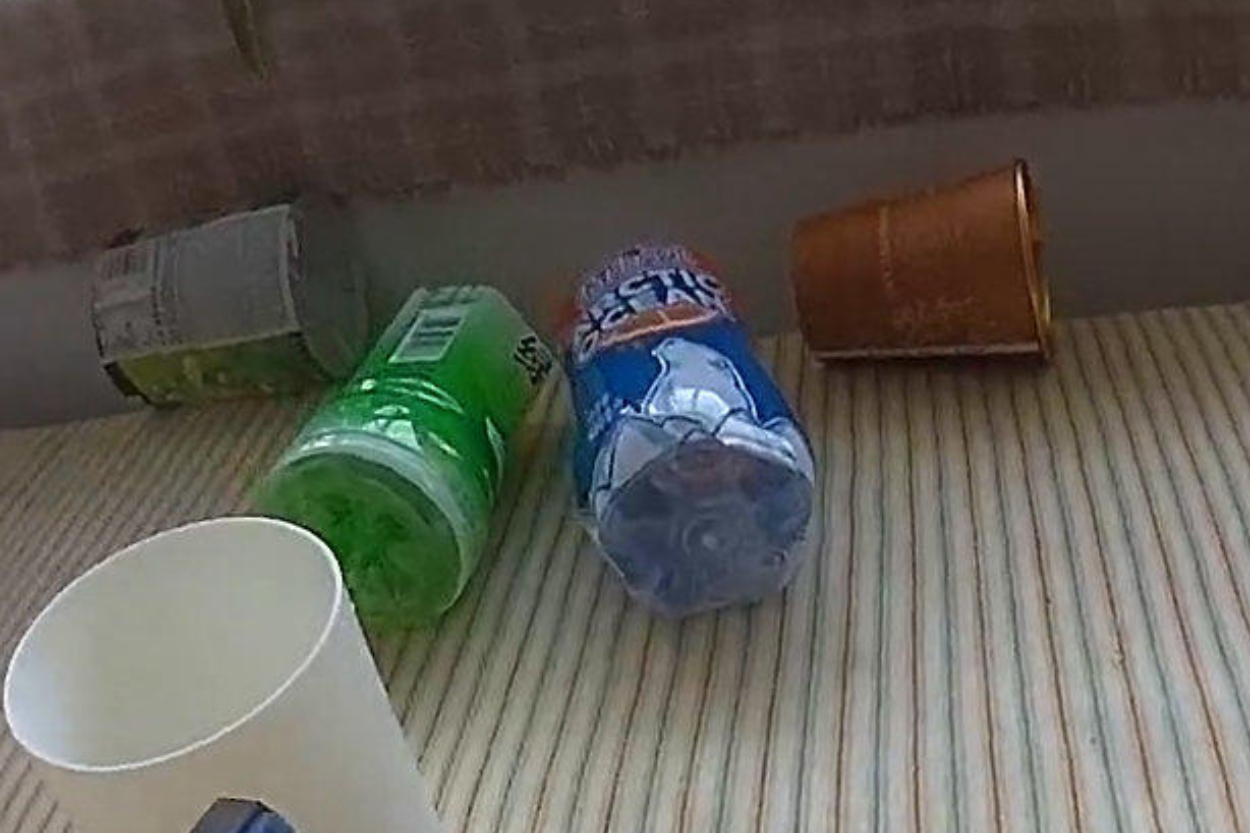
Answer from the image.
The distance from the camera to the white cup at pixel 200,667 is 10.4 inches.
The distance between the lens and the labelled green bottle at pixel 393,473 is 13.4 inches.
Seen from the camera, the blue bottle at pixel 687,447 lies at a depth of 12.9 inches.
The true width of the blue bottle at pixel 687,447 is 2.5 inches.
